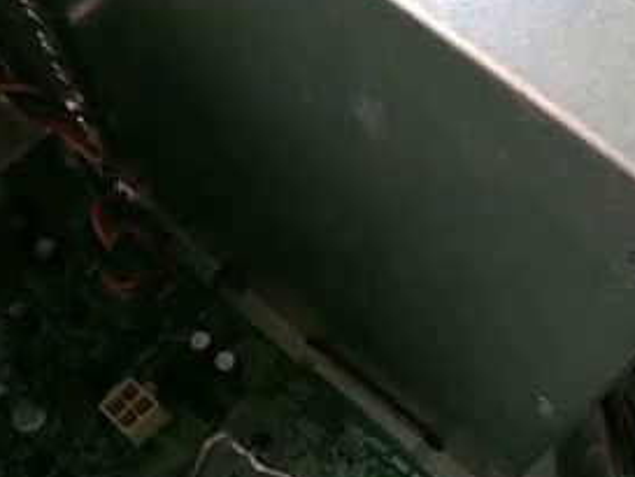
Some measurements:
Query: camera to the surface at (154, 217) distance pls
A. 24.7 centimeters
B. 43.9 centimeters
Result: A.
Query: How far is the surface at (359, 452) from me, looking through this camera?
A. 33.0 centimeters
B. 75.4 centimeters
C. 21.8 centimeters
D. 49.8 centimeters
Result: C.
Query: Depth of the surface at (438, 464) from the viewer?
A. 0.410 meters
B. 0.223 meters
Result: B.
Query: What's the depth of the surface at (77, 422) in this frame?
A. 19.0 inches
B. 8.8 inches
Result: B.
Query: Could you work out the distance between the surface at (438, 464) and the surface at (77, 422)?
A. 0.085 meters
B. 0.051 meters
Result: A.
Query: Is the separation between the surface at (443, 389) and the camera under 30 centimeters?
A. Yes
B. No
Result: A.
